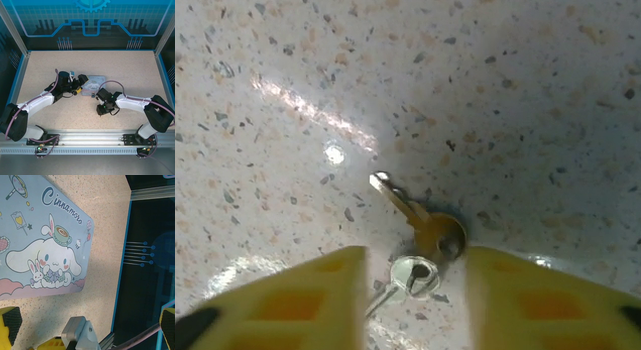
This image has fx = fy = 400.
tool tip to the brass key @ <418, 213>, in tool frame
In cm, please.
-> right 0.0 cm, up 0.5 cm and forward 1.3 cm
